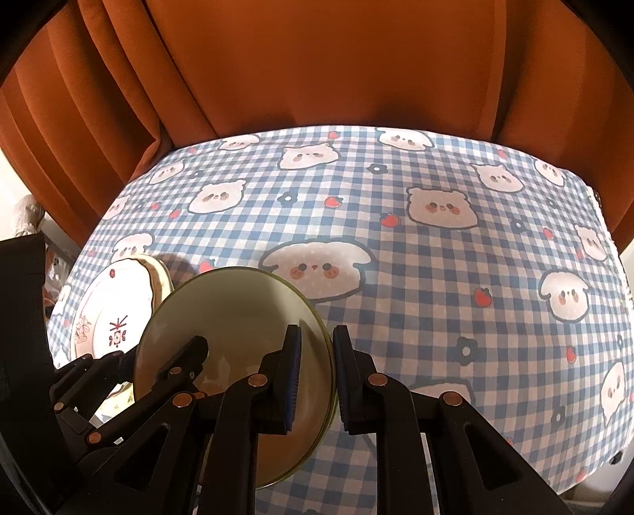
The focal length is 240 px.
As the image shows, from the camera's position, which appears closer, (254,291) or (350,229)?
(254,291)

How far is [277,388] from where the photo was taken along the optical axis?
73 millimetres

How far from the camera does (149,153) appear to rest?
1.465 ft

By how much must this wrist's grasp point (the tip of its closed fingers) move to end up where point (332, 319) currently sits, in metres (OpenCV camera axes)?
(0.015, 0.008, 0.099)

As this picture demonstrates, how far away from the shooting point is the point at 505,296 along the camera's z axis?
208 mm

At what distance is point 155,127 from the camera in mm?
401

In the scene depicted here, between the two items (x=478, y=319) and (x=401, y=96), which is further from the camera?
(x=401, y=96)

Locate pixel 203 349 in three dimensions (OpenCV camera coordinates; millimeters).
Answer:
(-70, 48, 135)

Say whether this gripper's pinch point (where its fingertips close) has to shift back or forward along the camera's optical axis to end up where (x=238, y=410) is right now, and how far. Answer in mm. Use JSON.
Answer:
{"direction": "back", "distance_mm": 69}

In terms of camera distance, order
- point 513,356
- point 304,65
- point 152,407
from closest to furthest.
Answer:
1. point 152,407
2. point 513,356
3. point 304,65

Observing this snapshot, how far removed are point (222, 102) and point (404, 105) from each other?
1.196ft

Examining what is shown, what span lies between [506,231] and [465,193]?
0.084 m

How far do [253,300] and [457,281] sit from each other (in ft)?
0.682

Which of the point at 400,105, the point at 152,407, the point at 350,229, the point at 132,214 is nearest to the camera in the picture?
the point at 152,407

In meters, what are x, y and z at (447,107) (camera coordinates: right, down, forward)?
(0.240, -0.300, 0.320)

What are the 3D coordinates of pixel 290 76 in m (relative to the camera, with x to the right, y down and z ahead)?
(-0.045, -0.355, 0.336)

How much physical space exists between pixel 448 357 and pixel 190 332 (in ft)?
0.695

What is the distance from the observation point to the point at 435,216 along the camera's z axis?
277mm

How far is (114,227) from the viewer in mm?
380

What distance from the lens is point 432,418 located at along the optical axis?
0.061m

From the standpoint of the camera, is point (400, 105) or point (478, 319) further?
point (400, 105)

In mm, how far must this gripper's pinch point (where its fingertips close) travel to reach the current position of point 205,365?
76

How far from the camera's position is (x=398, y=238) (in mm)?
266

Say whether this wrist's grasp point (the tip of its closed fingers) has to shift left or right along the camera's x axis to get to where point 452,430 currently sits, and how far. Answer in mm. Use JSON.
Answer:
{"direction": "right", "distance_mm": 38}

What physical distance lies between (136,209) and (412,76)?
1.908 feet

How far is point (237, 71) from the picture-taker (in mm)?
327

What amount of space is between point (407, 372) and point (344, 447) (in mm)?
85
